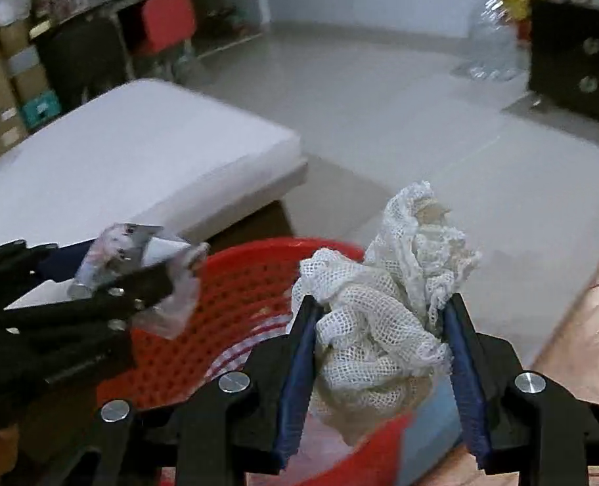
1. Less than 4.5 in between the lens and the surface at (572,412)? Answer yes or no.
Yes.
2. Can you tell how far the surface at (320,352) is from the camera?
4.4 in.
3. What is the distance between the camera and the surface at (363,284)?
4.6 in.
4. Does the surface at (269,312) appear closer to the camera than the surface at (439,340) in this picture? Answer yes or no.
No.
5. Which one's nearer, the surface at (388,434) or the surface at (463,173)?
The surface at (388,434).
